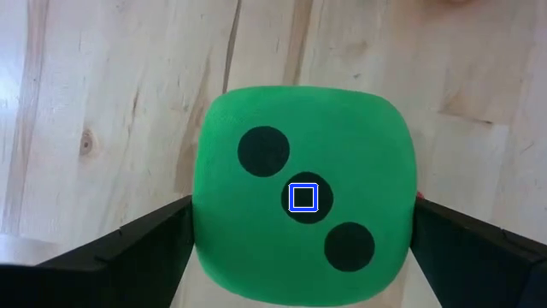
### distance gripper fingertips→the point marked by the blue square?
1.9 centimetres

